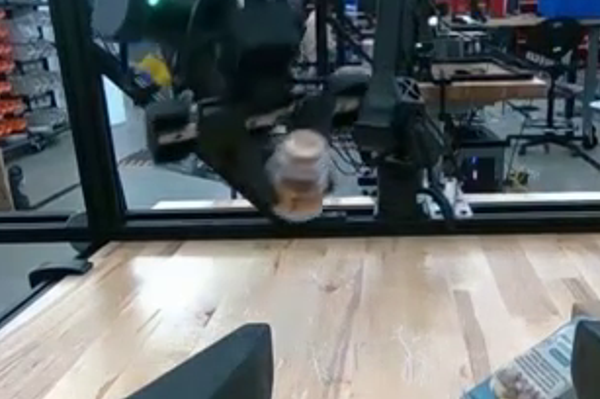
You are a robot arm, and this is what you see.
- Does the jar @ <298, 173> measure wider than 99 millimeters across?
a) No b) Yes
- a)
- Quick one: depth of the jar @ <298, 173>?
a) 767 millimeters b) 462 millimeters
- b)
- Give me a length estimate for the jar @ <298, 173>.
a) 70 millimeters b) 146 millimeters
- a)
